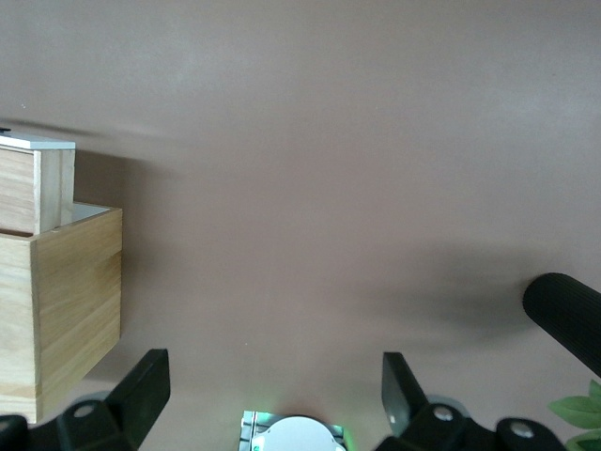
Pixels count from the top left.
Of pixel x=393, y=137 and pixel x=199, y=340, the lower depth value goes to pixel x=393, y=137.
Measured from the camera, pixel x=254, y=174 is 59.1 centimeters away.
The estimated depth of pixel x=317, y=153 from the camera is 57.9 centimeters.
From the viewpoint of this photo, pixel x=431, y=77 is 54.4 centimeters away.
From where the picture was taken, pixel x=246, y=99 is about 56.2 centimeters away.
